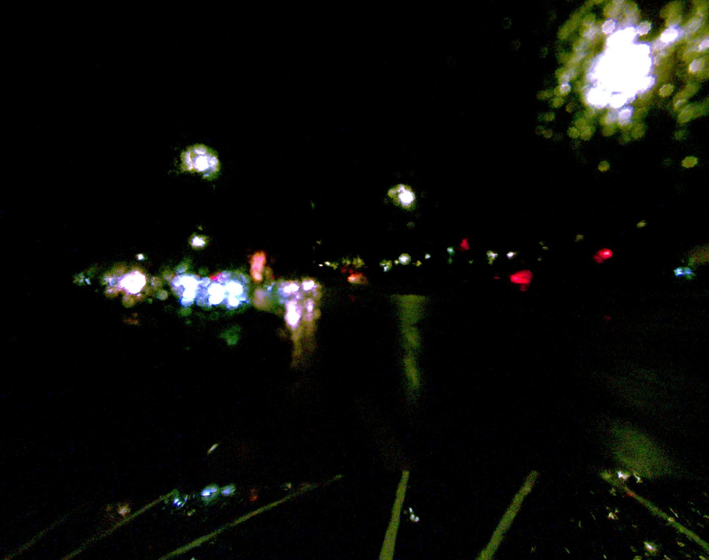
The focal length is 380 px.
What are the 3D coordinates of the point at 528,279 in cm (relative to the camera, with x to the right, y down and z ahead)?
(1154, -2, 2394)

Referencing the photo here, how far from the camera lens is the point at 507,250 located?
22525 mm

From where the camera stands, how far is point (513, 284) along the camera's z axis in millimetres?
24768

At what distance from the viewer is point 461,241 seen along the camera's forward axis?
21.2 m

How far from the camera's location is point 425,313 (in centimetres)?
1379

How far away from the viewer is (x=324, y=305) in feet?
64.7

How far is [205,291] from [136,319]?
14.9 metres

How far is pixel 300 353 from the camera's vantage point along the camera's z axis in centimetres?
867

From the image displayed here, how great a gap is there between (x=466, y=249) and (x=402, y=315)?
8304mm

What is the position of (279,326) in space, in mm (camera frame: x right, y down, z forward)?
(-2434, 1548, 13298)

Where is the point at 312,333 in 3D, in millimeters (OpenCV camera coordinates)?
(-1150, 1550, 11454)

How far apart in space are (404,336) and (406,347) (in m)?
1.71

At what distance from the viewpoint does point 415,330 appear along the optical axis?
10815 mm

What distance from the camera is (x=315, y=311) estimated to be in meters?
17.6

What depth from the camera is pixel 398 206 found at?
44335mm
